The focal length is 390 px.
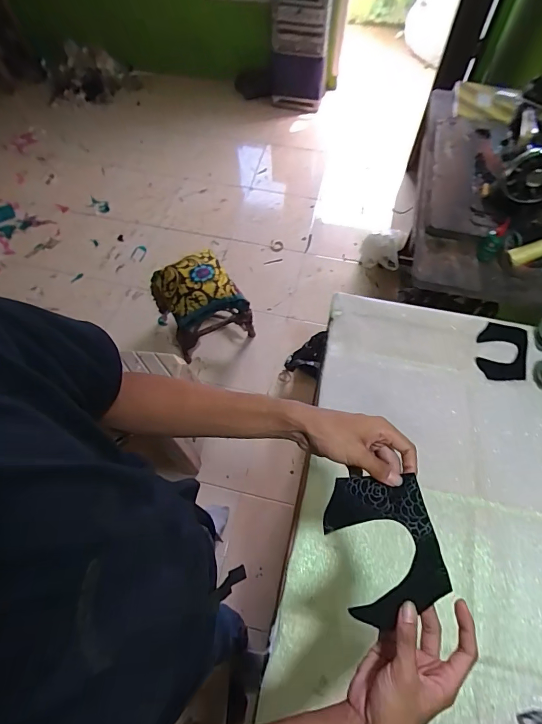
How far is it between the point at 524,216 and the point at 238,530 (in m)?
1.336

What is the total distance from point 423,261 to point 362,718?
94.3cm

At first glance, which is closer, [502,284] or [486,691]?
[486,691]

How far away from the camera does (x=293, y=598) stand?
68.3 cm

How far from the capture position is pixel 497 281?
3.319 ft

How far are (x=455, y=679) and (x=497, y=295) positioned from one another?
911mm

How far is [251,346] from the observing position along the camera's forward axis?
5.878ft

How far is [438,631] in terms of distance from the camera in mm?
413

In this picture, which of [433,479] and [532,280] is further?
[532,280]

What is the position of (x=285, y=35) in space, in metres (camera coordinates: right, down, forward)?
(0.080, -1.853, 2.226)

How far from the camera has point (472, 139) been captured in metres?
1.235

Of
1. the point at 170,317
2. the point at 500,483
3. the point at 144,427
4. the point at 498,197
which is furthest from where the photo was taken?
the point at 170,317

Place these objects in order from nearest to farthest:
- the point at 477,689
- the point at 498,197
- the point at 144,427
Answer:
the point at 144,427
the point at 477,689
the point at 498,197

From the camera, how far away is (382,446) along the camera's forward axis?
44.7 cm

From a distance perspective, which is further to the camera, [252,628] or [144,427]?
[252,628]

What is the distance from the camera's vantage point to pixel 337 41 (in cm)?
220.8

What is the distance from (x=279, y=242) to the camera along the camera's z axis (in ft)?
6.740

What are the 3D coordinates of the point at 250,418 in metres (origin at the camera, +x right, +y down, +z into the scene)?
(-0.023, 0.063, 0.441)

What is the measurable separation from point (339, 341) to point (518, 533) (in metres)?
0.512

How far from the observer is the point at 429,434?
851 millimetres

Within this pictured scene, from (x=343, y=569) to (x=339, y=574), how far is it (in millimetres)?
10

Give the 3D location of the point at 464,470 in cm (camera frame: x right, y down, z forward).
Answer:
(40.2, 22.5, 81.8)

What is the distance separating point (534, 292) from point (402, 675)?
0.965 metres
